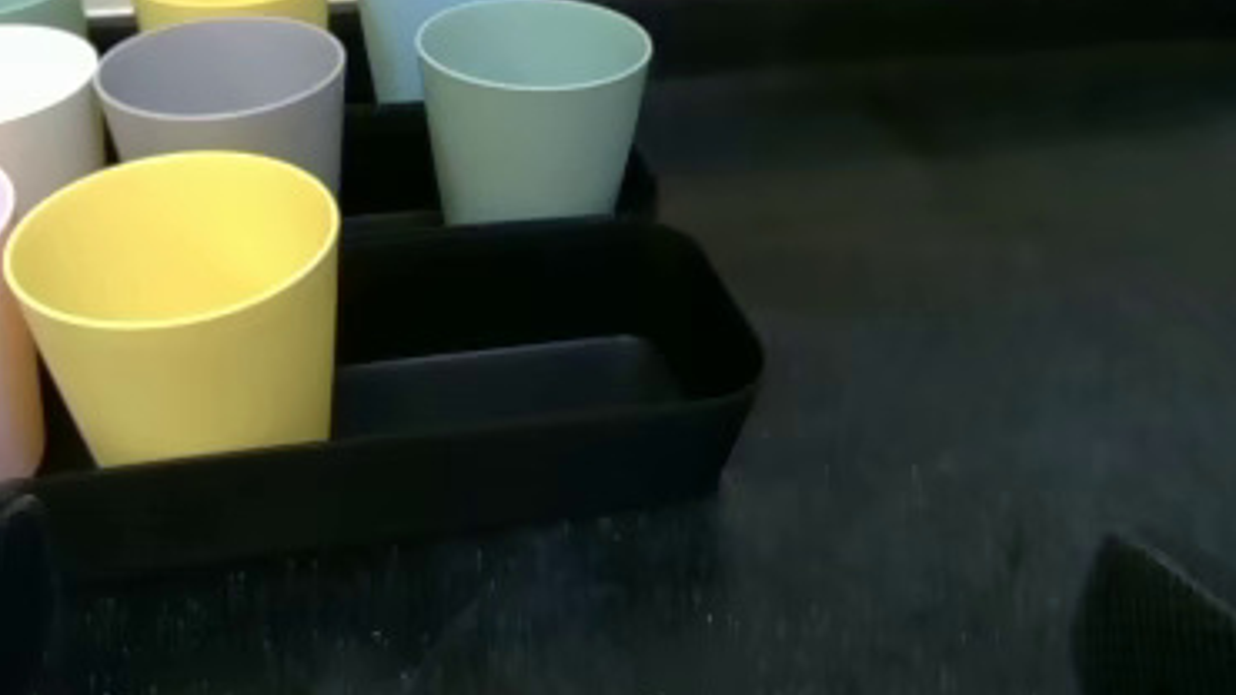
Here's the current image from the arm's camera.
34 mm: is the yellow cup at [172, 265] wider than that? -> Yes.
Depth-wise, the black tray at [549, 352] or the yellow cup at [172, 265]: which comes first? -> yellow cup
